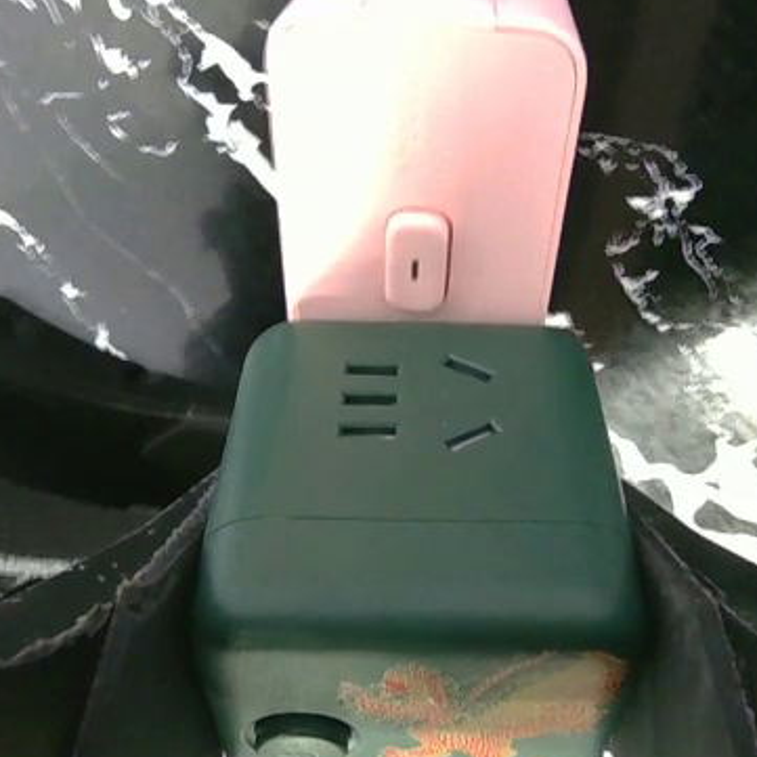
Prompt: If the camera can't move and both are equally far away, which of the plug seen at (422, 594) or the switch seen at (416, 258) would need a more wide-angle setting to fill the picture?
Response: The plug

Prompt: If you need the longer item, which of the plug or the switch should you not choose?
Response: The switch

